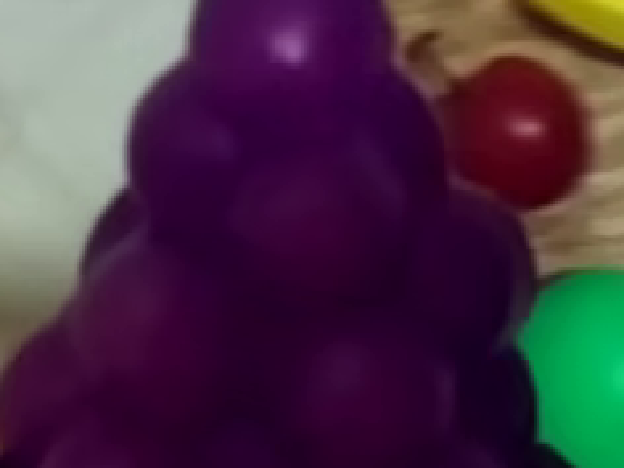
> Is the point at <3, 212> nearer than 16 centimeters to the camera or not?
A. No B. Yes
A.
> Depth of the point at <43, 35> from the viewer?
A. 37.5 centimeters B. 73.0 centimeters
A.
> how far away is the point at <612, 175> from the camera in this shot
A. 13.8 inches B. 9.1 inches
A.
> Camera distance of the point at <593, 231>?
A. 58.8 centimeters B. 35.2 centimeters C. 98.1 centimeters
B.
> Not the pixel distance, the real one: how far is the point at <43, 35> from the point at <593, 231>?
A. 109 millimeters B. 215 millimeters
B.
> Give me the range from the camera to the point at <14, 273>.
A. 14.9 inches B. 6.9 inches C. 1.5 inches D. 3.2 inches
A.
